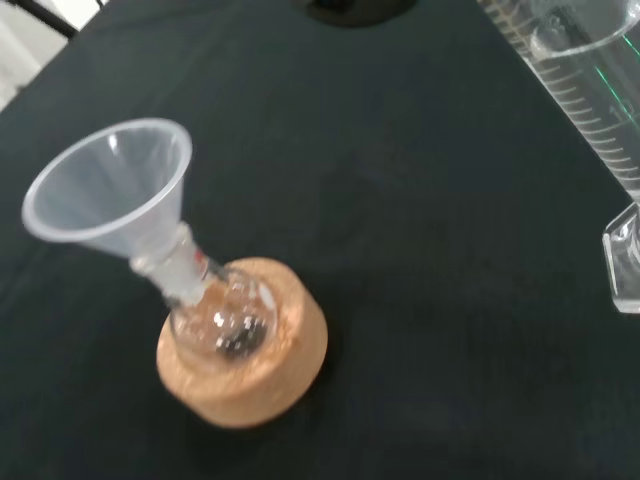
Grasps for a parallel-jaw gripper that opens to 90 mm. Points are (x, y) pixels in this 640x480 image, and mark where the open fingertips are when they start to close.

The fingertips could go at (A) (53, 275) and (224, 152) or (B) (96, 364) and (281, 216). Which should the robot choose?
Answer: A

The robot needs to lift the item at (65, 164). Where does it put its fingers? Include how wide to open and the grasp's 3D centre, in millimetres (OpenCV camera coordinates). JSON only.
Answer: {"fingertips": [[62, 302], [236, 159]], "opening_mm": 86, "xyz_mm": [-66, -5, 239]}

